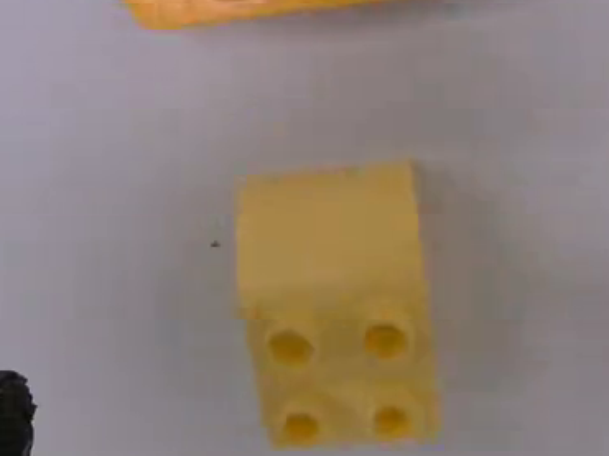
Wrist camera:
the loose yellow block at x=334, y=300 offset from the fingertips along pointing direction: 0.02 metres
